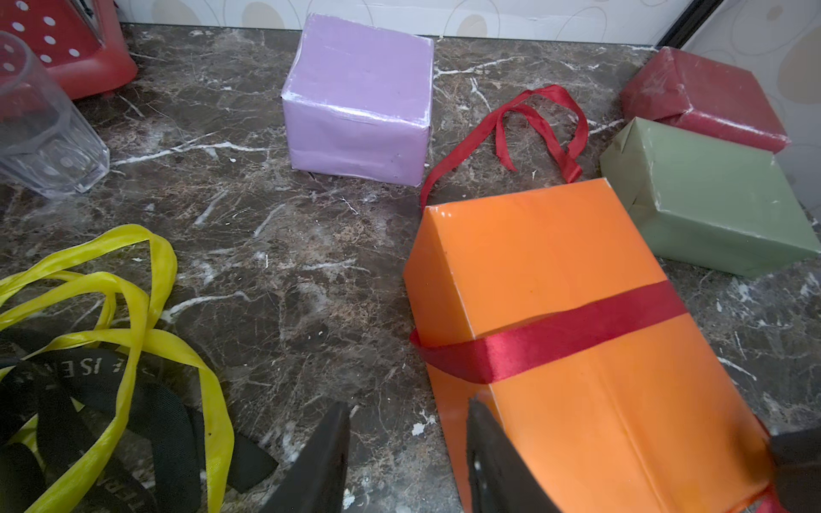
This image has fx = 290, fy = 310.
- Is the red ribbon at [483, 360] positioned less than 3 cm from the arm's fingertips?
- no
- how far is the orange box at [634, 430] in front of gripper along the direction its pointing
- 2.3 cm
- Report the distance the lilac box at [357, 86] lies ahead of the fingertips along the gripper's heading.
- 23.3 cm
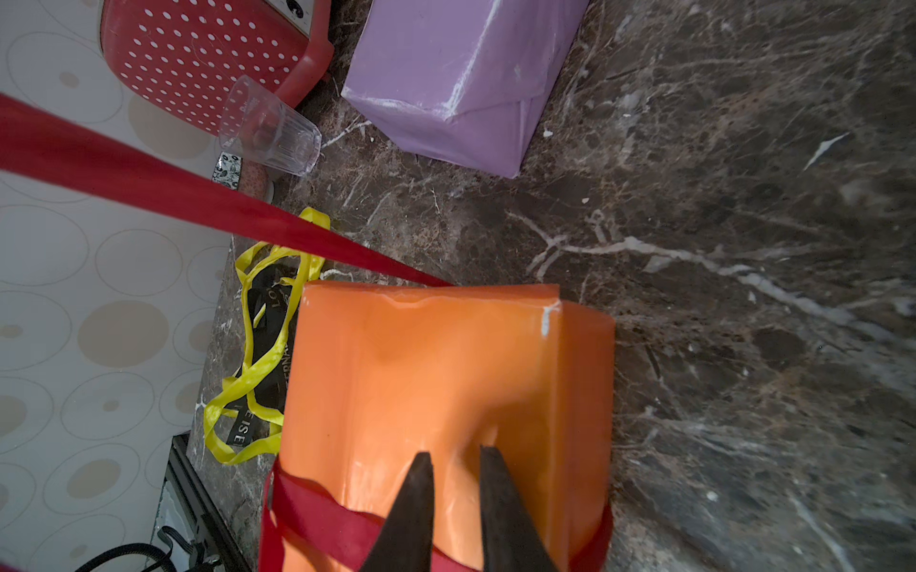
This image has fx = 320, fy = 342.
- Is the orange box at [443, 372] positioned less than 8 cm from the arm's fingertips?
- yes
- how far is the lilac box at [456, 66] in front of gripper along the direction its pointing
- 14.7 cm
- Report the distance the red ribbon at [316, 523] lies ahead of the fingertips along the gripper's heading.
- 2.2 cm
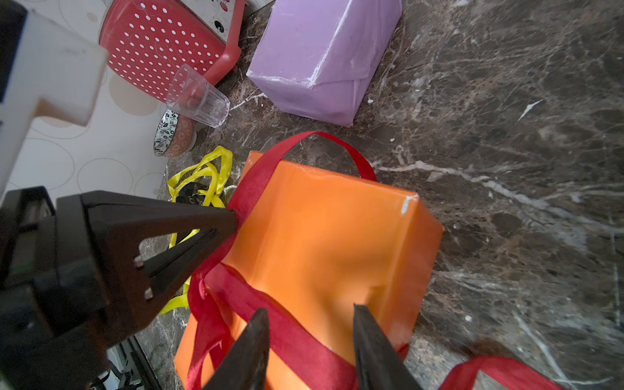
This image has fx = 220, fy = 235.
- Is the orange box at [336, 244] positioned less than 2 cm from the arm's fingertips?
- no
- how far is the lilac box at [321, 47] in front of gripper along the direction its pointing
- 17.9 cm
